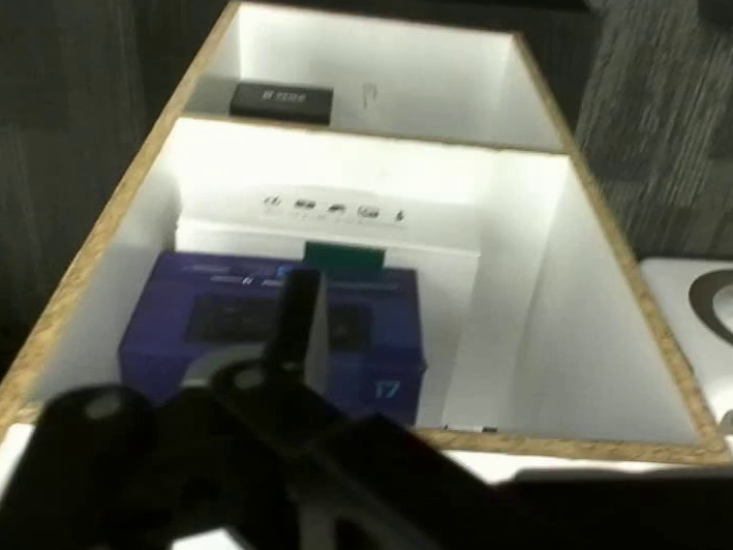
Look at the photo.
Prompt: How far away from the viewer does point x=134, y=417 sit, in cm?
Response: 10.5 cm

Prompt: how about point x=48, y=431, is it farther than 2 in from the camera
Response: yes

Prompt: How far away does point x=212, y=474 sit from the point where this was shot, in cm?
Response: 11.4 cm

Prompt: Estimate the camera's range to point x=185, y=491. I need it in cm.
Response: 11.4 cm

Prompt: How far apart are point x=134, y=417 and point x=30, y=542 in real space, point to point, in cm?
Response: 2.4 cm

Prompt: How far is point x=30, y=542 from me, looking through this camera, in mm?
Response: 83 mm

